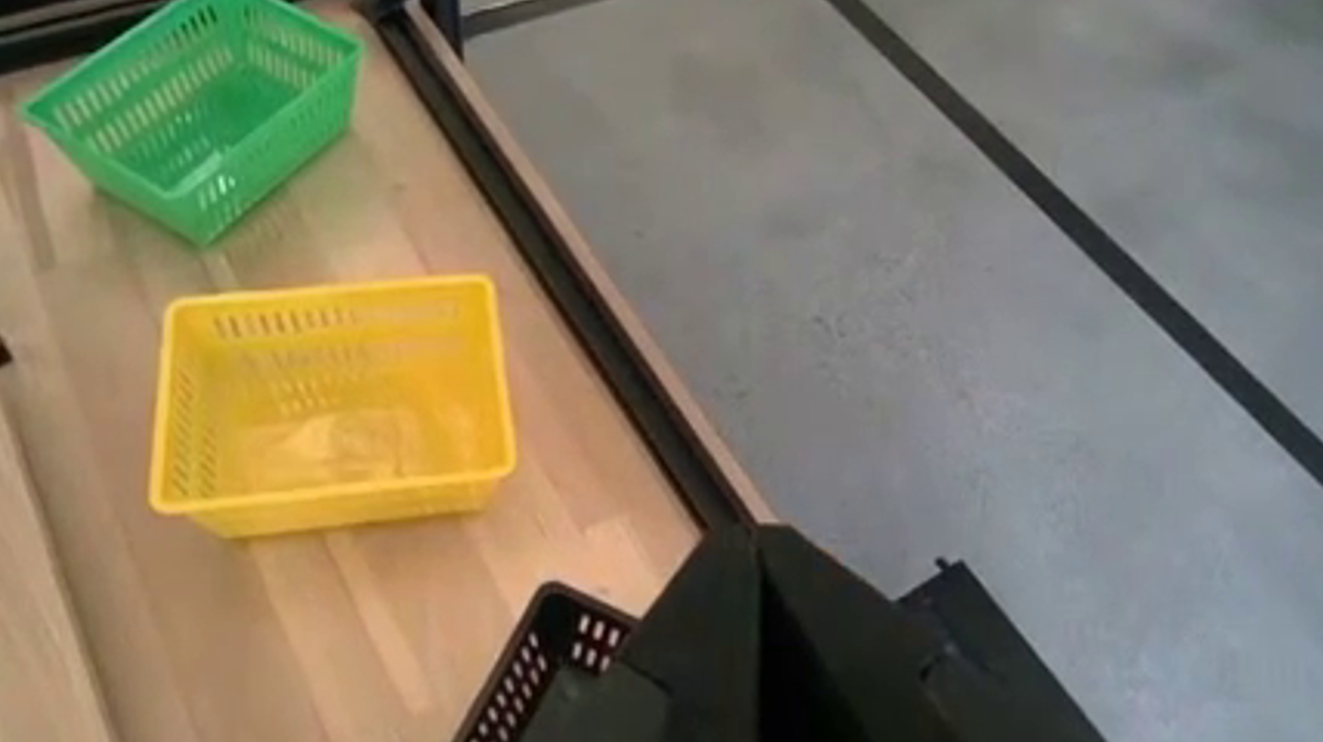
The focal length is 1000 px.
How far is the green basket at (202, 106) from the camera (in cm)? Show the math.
True size: about 11.9 cm
Edge pixels: (144, 22), (281, 182)
Apparent size = sqrt((281 - 144)^2 + (182 - 22)^2) = 211 px
Depth = focal length * true size / apparent size = 1000 * 11.9 / 211 = 56.4 cm
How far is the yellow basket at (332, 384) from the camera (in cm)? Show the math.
True size: about 11.4 cm
Edge pixels: (319, 290), (337, 524)
Apparent size = sqrt((337 - 319)^2 + (524 - 290)^2) = 235 px
Depth = focal length * true size / apparent size = 1000 * 11.4 / 235 = 48.5 cm
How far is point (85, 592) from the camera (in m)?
0.440
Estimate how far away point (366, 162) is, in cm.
59.6
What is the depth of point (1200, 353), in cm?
162.9
